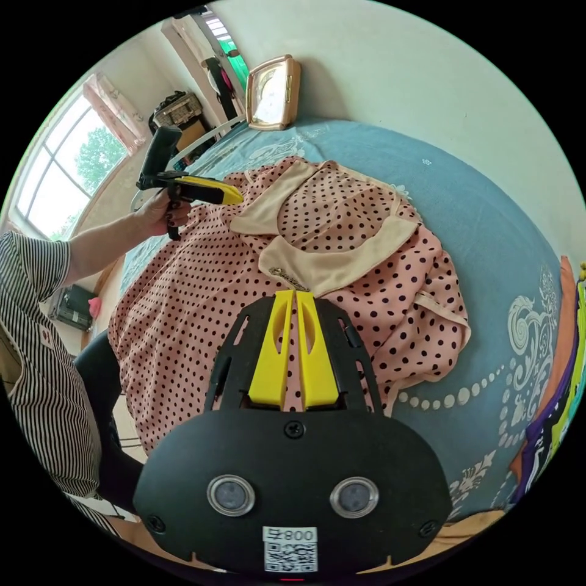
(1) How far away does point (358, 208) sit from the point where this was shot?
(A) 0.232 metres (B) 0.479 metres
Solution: (A)
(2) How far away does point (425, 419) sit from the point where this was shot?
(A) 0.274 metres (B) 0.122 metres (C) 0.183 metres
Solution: (B)
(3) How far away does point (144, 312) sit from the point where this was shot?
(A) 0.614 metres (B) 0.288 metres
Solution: (B)
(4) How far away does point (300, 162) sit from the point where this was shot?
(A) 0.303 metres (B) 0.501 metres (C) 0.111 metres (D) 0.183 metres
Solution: (A)
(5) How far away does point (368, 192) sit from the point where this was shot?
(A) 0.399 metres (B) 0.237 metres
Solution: (B)
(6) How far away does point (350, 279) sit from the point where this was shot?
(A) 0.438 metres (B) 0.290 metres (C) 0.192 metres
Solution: (C)
